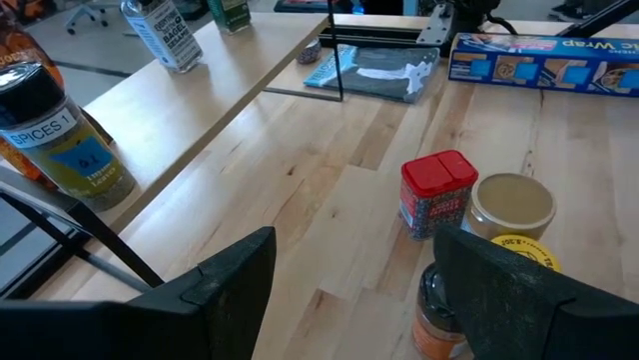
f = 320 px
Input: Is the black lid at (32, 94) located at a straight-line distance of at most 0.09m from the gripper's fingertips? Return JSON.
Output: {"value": false}
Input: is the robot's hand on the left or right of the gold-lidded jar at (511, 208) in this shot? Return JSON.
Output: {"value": "left"}
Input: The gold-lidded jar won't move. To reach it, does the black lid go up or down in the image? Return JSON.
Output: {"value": "down"}
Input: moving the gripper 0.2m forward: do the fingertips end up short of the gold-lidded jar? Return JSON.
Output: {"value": false}
